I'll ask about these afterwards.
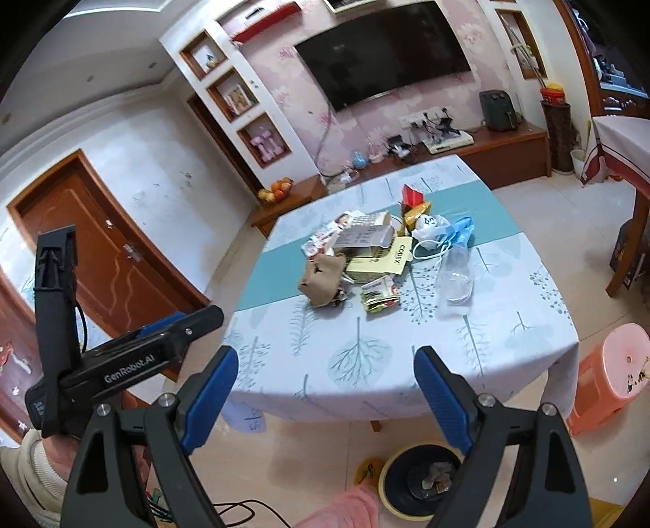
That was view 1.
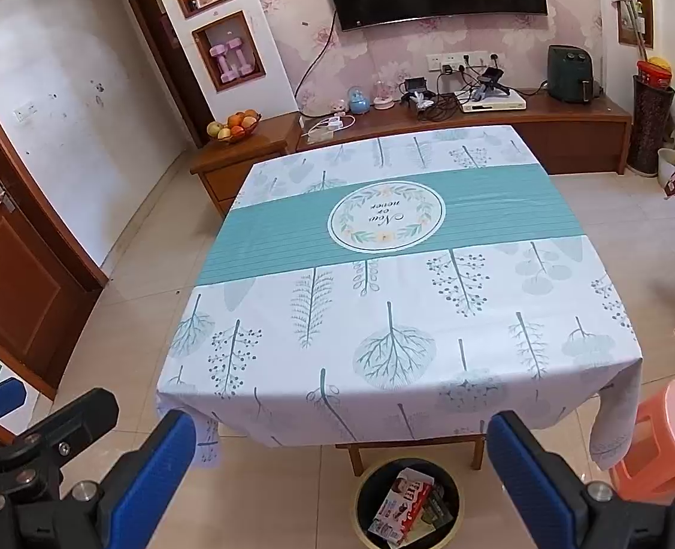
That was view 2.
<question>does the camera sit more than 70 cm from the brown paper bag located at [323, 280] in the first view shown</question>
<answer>no</answer>
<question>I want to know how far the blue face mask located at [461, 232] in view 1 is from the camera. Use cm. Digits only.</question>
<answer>35.7</answer>
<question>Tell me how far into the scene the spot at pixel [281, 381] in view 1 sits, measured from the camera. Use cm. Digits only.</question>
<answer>38.3</answer>
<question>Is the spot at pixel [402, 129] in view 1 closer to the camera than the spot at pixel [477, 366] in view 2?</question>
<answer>no</answer>
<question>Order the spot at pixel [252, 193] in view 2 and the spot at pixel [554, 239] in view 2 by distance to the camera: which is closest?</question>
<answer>spot at pixel [554, 239] in view 2</answer>
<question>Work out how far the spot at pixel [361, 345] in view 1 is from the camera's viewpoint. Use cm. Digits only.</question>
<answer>36.1</answer>
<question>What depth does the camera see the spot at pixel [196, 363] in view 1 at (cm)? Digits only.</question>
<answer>169.5</answer>
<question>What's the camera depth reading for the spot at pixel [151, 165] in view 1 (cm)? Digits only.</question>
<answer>191.3</answer>
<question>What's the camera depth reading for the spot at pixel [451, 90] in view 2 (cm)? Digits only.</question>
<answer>174.9</answer>
